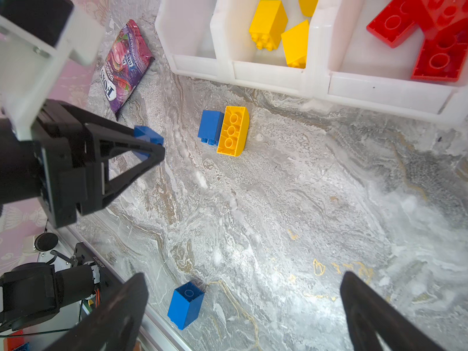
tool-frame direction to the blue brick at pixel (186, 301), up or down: down
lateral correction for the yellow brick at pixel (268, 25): right
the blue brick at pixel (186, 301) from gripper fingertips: 22.4 centimeters
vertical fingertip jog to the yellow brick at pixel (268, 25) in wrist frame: 13.1 centimeters up
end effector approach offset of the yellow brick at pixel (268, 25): 23.4 centimeters
